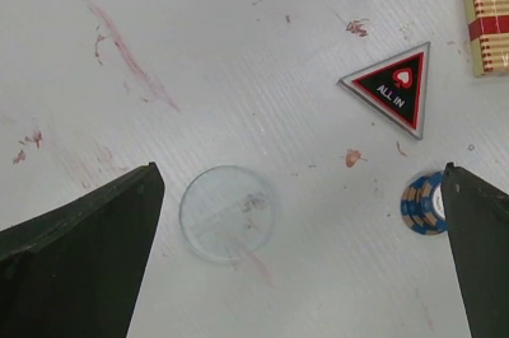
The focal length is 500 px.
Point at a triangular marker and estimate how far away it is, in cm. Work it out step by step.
Pixel: (390, 85)
Opposite edges: (341, 84), (425, 90)
Size in pixels = sqrt((425 - 341)^2 + (90 - 84)^2) = 84 px
Real size: about 5.9 cm
Depth = focal length * real size / size in pixels = 500 * 5.9 / 84 = 35.1 cm
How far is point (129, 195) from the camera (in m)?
0.125
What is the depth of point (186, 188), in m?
0.331
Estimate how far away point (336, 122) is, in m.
0.346
